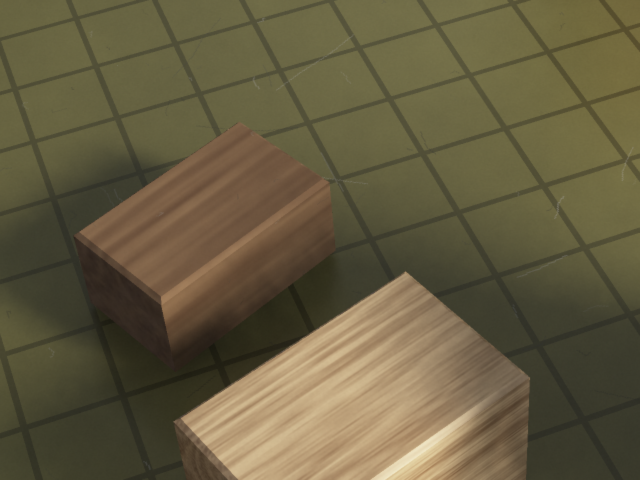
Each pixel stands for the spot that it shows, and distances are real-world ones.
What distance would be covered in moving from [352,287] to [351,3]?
0.124m

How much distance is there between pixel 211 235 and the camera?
16.48 inches

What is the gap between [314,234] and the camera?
0.438m

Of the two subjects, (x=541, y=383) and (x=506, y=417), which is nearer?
(x=506, y=417)

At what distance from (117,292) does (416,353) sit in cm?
9.7

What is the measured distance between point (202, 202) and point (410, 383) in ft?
0.318

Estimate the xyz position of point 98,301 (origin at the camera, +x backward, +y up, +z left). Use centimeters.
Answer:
(-43.8, -1.7, 6.0)

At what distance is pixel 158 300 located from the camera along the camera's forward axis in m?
0.406

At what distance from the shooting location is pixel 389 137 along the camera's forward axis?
48.2 cm

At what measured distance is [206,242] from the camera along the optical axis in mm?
417

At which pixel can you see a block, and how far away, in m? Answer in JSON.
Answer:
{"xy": [207, 244], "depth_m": 0.417}

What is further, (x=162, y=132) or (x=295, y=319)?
(x=162, y=132)

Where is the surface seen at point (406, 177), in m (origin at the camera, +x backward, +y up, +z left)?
(-0.470, 0.018, -0.025)

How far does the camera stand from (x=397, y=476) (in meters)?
0.343

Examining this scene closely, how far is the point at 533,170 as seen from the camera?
468 mm

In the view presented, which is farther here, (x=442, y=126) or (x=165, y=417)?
(x=442, y=126)

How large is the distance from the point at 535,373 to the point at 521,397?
0.059 meters

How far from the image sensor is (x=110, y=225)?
424mm
